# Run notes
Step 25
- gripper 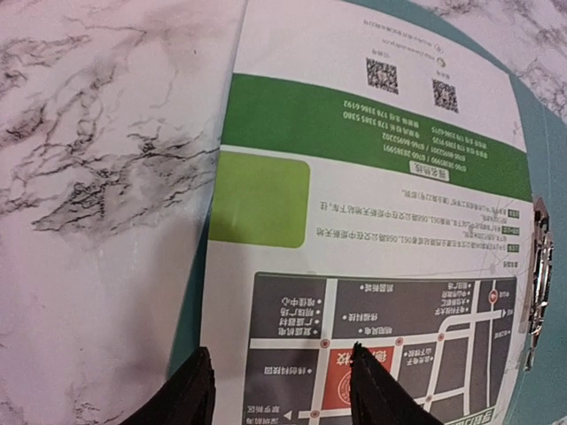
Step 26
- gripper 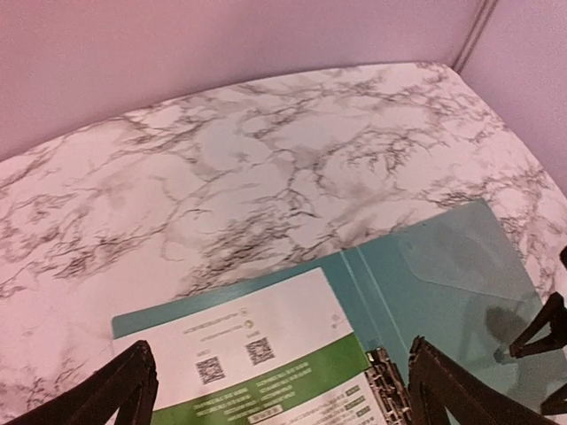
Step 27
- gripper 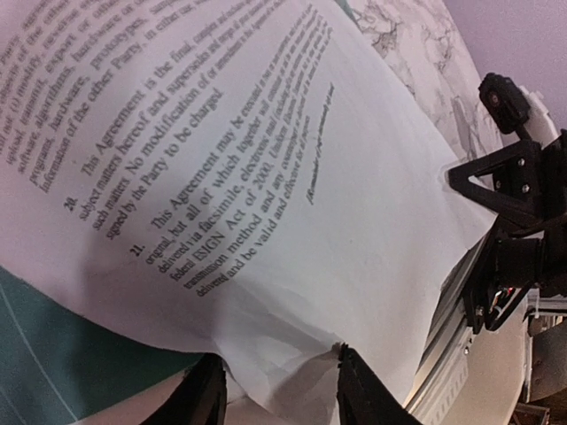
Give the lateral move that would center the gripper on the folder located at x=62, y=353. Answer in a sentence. The sideways correction needed to align the end effector with the folder located at x=62, y=353 is 7.5 centimetres to the left.
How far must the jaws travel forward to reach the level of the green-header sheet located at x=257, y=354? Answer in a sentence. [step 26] The gripper's remaining advance to be level with the green-header sheet located at x=257, y=354 is 10.1 centimetres.
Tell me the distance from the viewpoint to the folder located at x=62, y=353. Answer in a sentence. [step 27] Relative to the camera, the folder located at x=62, y=353 sits at a depth of 7.6 centimetres.
